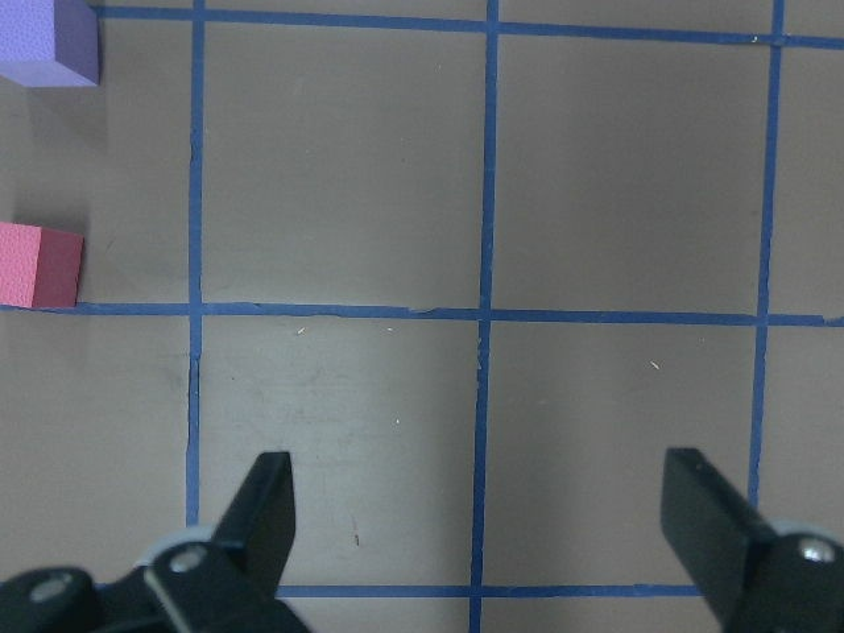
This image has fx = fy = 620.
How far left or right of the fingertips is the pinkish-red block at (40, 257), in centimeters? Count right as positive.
-30.3
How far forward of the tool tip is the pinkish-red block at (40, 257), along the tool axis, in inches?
11.5
